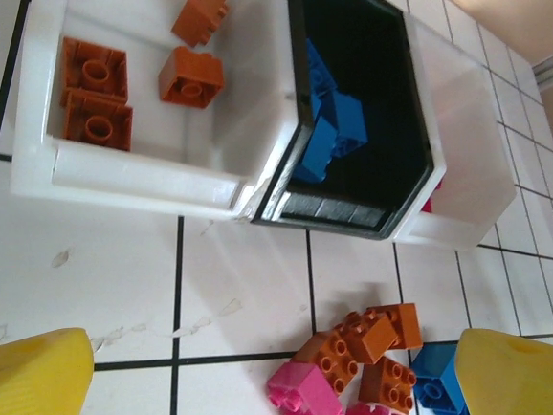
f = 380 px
**You're looking through the wrist camera. How would you move to aim straight at the blue brick near column 437, row 392 (mm)? No need to be exact.**
right: 128, down: 180

**what in-plane offset gets the end effector aligned with the pink lego near column 299, row 390 in the wrist cam view
Use mm. No need to be exact.**
right: 16, down: 110

